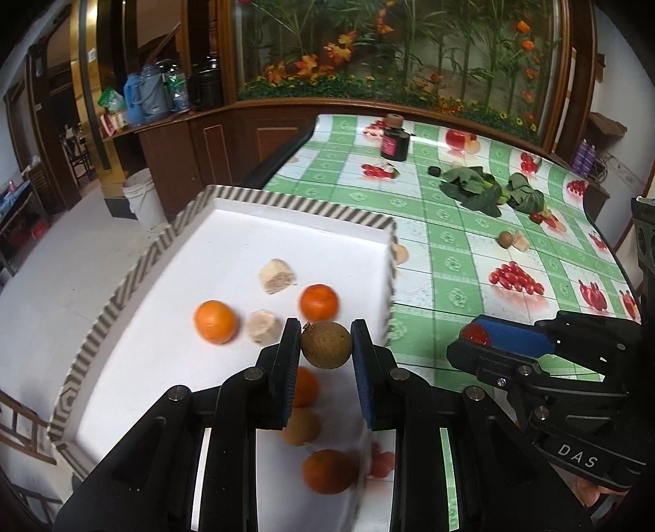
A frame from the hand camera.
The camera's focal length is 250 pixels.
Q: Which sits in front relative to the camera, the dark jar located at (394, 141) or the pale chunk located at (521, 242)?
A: pale chunk
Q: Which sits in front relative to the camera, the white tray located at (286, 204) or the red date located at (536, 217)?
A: white tray
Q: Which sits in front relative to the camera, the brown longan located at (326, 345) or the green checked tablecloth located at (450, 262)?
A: brown longan
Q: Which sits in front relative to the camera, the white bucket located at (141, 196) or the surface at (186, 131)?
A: surface at (186, 131)
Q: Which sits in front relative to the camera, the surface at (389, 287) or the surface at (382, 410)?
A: surface at (382, 410)
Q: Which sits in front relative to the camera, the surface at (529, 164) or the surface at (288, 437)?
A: surface at (288, 437)
